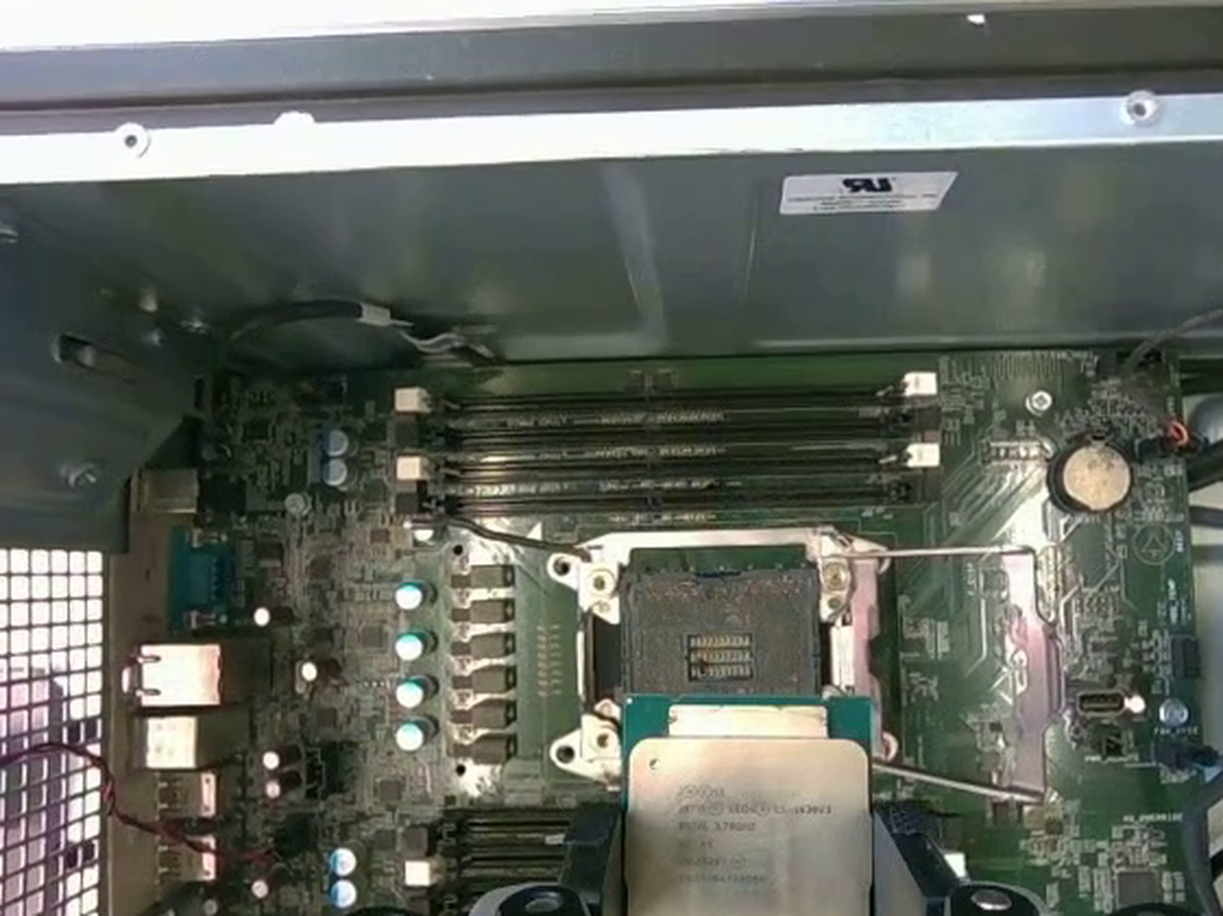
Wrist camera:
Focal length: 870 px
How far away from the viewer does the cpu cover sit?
Approximately 250 millimetres.
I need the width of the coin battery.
Approximately 24 millimetres.
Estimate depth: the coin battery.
Approximately 256 millimetres.
